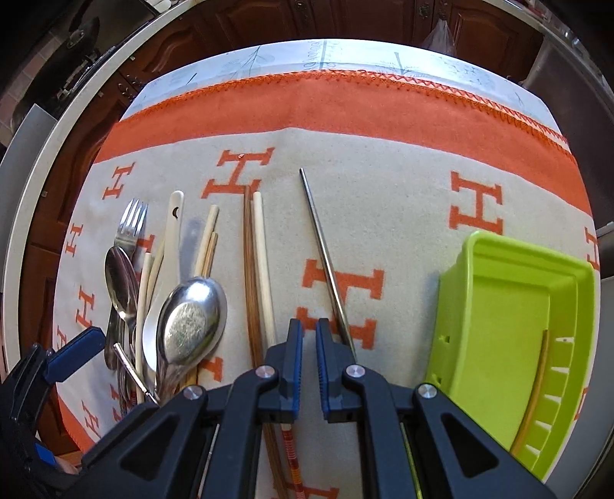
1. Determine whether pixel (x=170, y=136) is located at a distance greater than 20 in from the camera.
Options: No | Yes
No
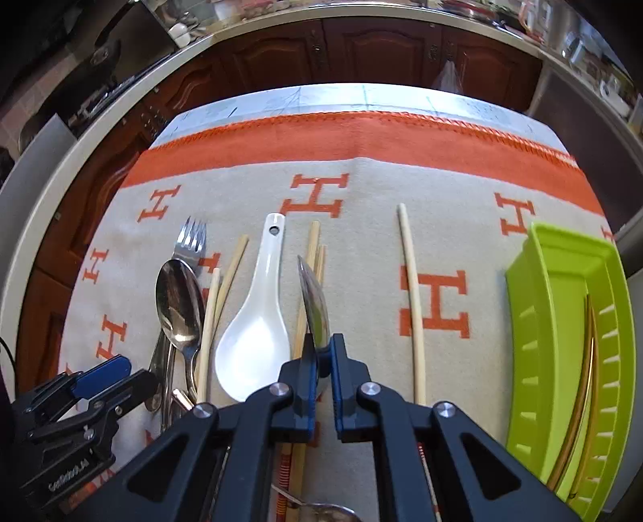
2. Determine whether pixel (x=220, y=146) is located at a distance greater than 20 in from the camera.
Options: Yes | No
No
